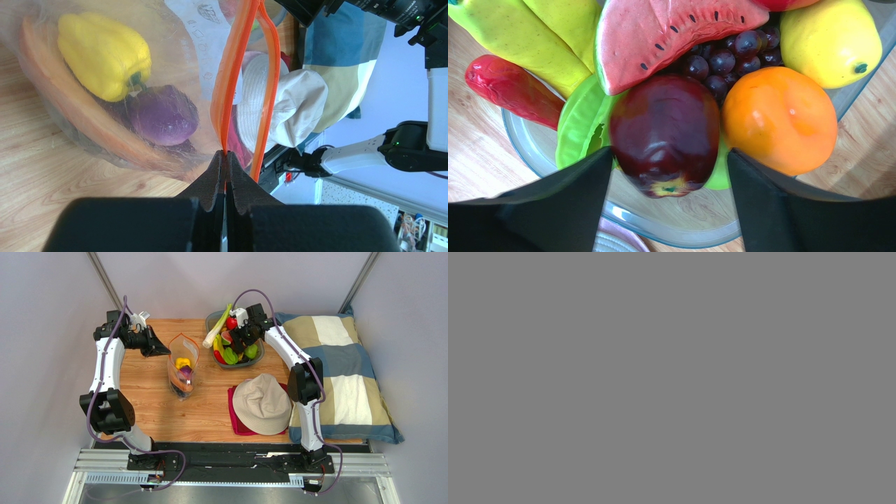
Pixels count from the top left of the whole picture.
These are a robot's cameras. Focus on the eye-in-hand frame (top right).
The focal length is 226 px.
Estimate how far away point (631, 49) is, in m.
0.133
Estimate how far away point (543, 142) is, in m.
0.197
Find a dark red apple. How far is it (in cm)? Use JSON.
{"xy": [666, 138], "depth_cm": 11.5}
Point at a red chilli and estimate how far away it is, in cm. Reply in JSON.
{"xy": [513, 89], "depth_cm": 15.1}
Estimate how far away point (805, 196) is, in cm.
6.8
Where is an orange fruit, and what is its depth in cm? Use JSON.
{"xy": [779, 118], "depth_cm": 14.0}
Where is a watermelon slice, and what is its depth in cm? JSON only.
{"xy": [668, 37], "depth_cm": 14.5}
